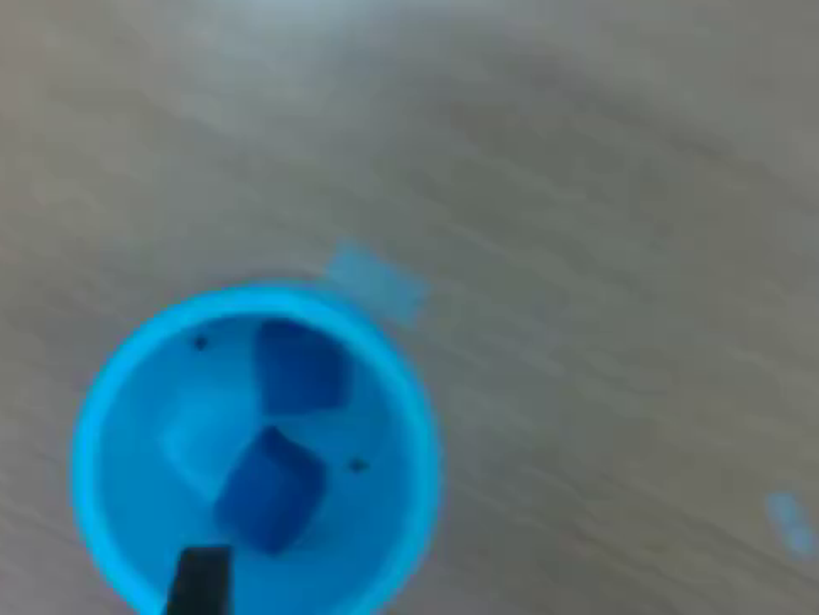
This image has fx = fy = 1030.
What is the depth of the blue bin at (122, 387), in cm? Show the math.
True size ~ 9.6 cm
Opposite edges: (75, 431), (436, 431)
Size in pixels = 436 - 75 = 361 px
Distance from the camera = focal length * true size / size in pixels = 1030 * 9.6 / 361 = 27.4 cm
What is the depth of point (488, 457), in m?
0.346
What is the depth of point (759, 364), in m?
0.335
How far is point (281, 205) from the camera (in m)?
0.339
